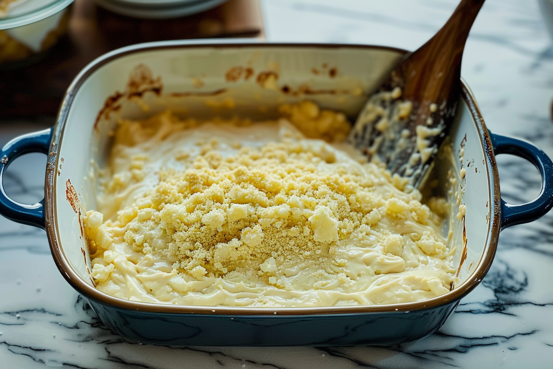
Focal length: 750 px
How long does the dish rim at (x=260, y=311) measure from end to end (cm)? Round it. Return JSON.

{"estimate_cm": 25}

